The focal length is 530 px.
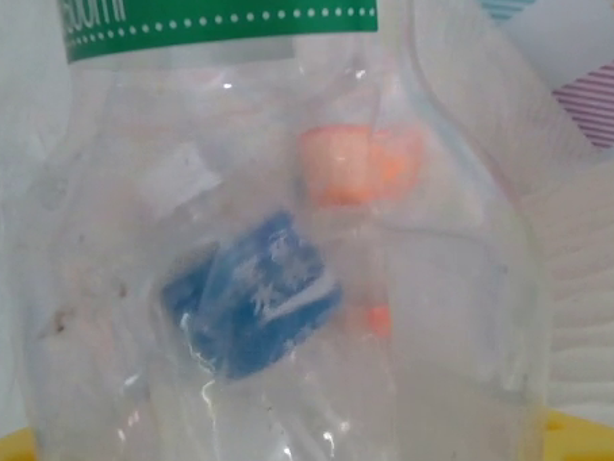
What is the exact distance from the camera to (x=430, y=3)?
1.366ft

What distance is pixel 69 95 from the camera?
9.18 inches

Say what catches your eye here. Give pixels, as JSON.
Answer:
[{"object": "clear plastic bottle", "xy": [290, 345]}]

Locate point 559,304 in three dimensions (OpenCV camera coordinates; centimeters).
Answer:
(10.4, 3.1, 21.5)

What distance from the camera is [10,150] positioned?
213 millimetres

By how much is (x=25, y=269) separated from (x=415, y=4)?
0.335 metres

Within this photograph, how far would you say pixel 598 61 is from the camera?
472mm

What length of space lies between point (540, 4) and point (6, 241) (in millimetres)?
456

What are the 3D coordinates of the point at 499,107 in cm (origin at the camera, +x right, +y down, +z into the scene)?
(16.1, -10.3, 43.6)

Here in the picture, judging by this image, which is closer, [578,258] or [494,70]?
[578,258]

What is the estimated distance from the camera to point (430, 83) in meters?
0.389

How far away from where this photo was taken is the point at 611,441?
0.231ft

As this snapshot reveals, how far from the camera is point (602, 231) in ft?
0.702

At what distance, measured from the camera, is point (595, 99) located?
50.0 centimetres

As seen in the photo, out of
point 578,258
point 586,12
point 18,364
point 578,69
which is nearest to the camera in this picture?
point 18,364

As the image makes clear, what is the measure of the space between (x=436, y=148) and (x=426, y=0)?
13.9cm

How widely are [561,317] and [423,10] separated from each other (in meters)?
0.286

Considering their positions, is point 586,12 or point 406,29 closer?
point 406,29
